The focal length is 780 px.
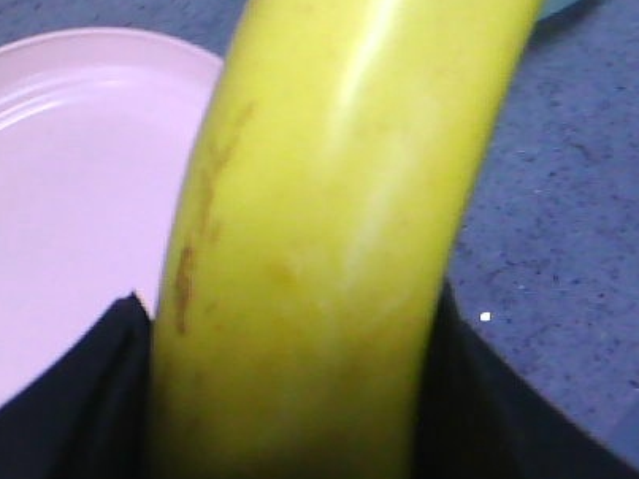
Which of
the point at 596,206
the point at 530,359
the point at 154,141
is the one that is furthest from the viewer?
the point at 154,141

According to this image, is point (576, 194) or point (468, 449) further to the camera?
point (576, 194)

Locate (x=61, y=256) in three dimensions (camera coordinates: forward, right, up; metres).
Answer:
(0.318, -0.106, -0.007)

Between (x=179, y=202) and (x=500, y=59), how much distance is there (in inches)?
1.73

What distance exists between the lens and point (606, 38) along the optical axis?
0.337 metres

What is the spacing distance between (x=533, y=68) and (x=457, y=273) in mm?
101

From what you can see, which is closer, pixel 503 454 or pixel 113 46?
pixel 503 454

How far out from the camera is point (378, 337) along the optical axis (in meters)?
0.093

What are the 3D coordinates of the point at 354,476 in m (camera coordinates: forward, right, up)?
(0.096, 0.004, -0.028)

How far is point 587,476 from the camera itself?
7.7cm

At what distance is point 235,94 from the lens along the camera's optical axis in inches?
3.70

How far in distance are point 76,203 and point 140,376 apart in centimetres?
24.0

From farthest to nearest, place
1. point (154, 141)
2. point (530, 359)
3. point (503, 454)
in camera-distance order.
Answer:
point (154, 141)
point (530, 359)
point (503, 454)

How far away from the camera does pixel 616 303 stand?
0.964ft

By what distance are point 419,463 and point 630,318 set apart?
8.25 inches

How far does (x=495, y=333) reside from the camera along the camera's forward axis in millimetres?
293

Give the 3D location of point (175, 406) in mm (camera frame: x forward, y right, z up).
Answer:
(98, -18, -21)

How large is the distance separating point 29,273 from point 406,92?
0.861ft

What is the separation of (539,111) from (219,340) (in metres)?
0.265

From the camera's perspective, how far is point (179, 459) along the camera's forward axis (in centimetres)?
9.8

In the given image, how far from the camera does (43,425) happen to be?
0.079 metres

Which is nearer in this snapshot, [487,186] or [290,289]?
[290,289]

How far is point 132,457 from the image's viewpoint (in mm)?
102
